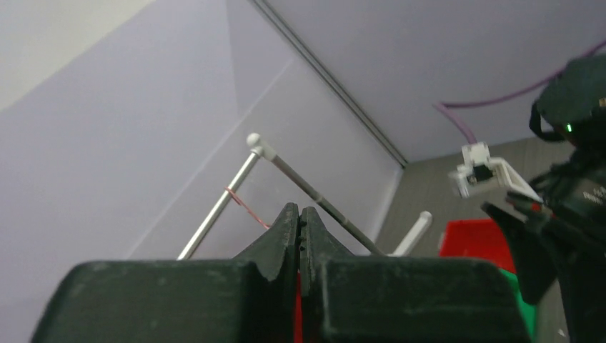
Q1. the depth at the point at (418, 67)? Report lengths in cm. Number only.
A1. 87.6

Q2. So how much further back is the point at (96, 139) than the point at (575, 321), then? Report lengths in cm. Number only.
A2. 42.7

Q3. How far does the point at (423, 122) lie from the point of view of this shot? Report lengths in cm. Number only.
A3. 101.5

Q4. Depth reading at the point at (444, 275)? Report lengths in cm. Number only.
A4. 3.3

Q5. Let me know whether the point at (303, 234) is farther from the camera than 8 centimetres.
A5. Yes.

